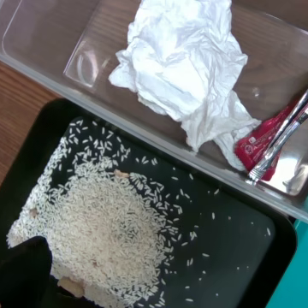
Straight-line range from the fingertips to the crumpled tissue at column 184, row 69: 0.205 metres.
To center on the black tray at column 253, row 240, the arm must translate right.
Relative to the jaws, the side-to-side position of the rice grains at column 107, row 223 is 0.082 metres left.
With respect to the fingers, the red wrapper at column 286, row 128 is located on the right.
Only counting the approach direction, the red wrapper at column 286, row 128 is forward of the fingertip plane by 0.159 metres.
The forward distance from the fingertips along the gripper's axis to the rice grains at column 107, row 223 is 0.163 metres.
